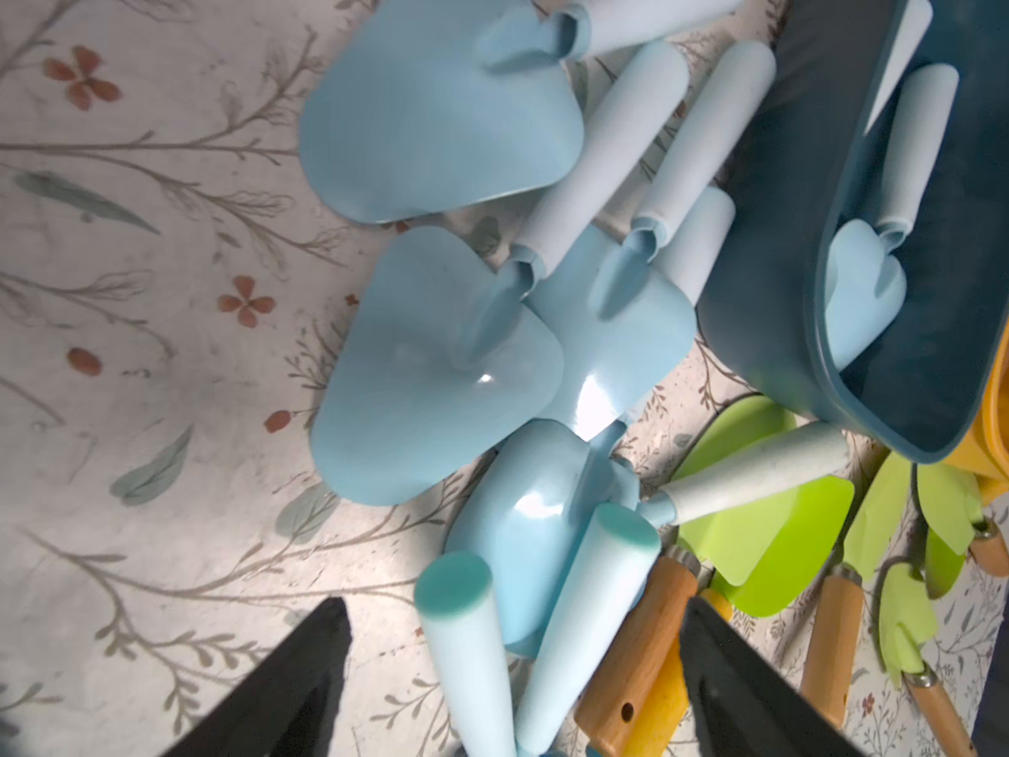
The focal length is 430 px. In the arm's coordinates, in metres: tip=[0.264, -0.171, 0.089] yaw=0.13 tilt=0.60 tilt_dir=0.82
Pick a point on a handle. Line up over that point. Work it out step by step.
Handle: pixel (842, 597)
Where the gripper would land: (420, 501)
Gap right in the image ≈ 0.268 m
Gap up in the image ≈ -0.103 m
Image right, in the arm's axes = (cos(yaw), sin(yaw)) = (cos(0.13), sin(0.13)) = (0.992, 0.130)
Image up, in the arm's axes = (-sin(yaw), cos(yaw)) = (-0.130, 0.992)
Move = gap right · image right + gap up · image up = 0.268 · (0.992, 0.130) + (-0.103) · (-0.130, 0.992) = (0.279, -0.067) m
Target = tip + move = (0.264, -0.171) + (0.279, -0.067) = (0.543, -0.238) m
Length of the move = √(0.279² + (-0.067)²) = 0.287 m
Lined up to begin with (within 0.02 m)? 0.287 ≥ 0.02, so no
